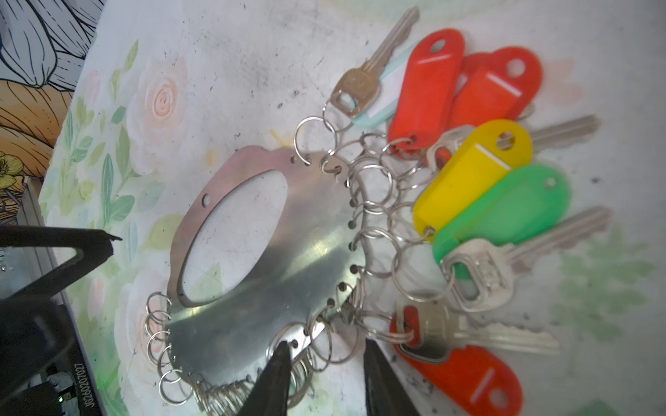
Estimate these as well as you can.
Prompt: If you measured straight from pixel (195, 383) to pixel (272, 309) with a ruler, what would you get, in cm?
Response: about 7.9 centimeters

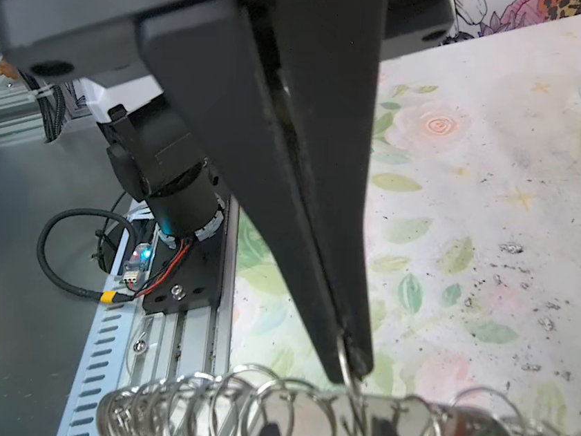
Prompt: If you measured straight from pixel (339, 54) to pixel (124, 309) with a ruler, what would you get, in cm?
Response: about 40.8 centimeters

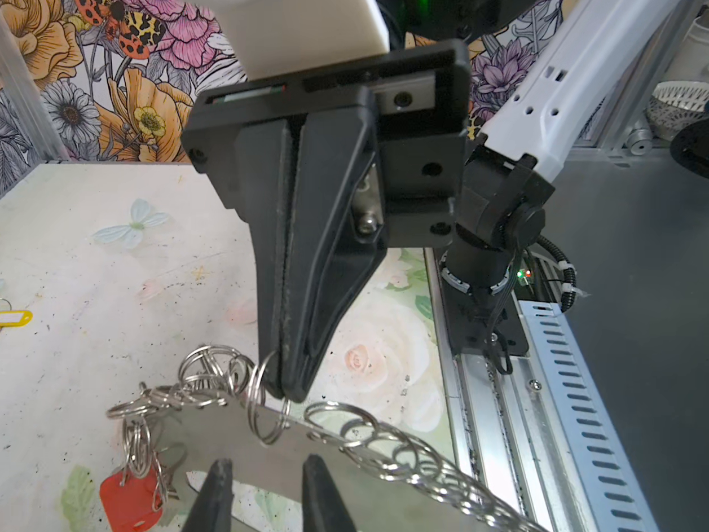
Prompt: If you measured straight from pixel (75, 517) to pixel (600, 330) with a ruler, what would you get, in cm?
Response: about 51.9 centimeters

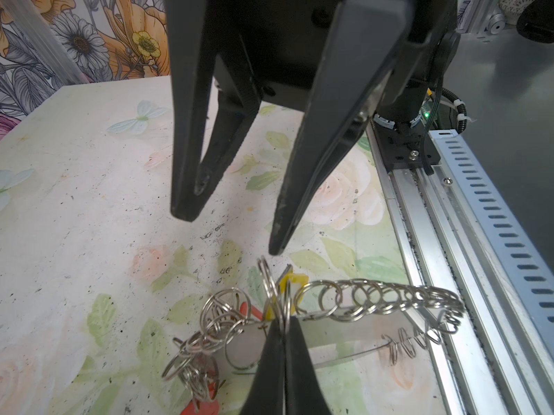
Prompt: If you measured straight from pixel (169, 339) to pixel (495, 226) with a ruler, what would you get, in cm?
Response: about 35.5 centimeters

